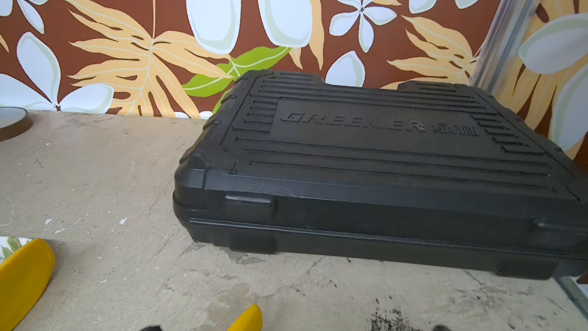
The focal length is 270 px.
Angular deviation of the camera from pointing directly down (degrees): 57°
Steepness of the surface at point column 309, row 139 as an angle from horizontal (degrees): 1°
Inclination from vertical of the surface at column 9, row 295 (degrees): 1°
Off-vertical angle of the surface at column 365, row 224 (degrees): 9°
